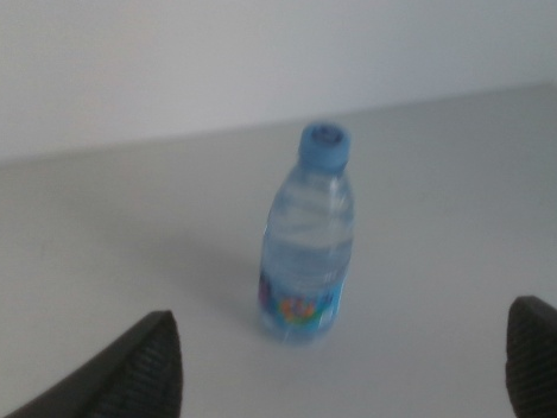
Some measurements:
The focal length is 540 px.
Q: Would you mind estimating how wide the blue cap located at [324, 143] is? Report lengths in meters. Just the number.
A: 0.030
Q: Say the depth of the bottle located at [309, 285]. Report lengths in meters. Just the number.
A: 0.371
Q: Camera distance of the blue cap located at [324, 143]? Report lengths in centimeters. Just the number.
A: 31.9
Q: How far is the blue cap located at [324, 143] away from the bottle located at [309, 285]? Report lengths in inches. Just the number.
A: 4.2
